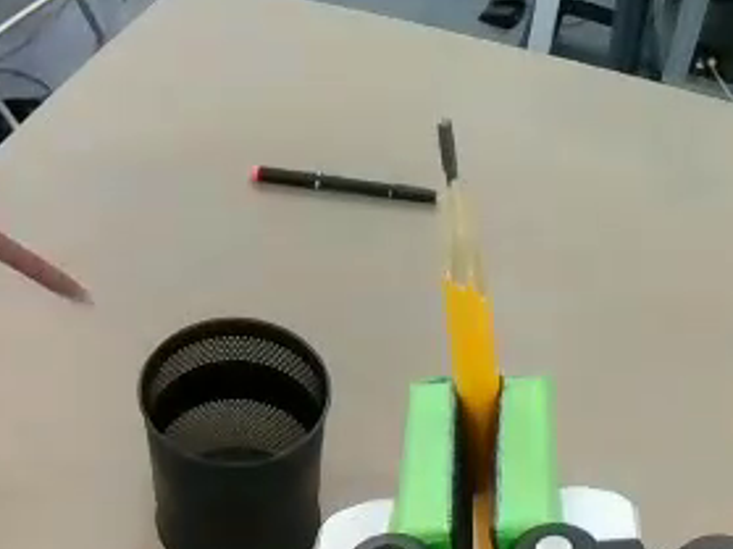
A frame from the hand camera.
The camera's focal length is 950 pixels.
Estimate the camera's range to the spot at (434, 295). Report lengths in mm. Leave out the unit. 609
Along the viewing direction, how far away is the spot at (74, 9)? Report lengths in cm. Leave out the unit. 279.7
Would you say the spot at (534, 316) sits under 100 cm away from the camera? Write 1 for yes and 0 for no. 1
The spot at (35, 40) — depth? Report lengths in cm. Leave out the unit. 263.8
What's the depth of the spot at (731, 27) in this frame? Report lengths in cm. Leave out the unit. 250.8
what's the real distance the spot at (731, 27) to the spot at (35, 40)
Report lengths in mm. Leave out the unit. 2029
